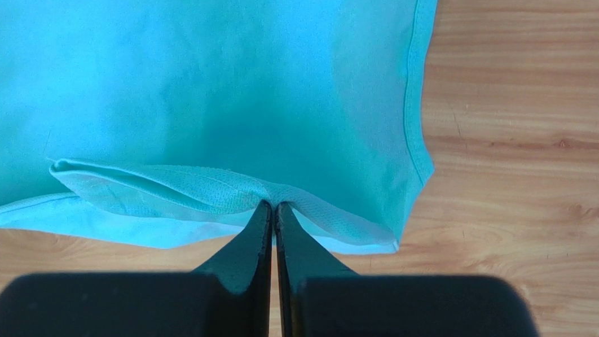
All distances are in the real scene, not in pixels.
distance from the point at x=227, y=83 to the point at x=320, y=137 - 8.2 cm
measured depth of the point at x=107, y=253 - 30.6 cm
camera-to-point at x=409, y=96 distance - 27.9 cm
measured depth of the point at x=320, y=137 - 28.2 cm
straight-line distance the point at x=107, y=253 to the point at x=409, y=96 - 28.2 cm
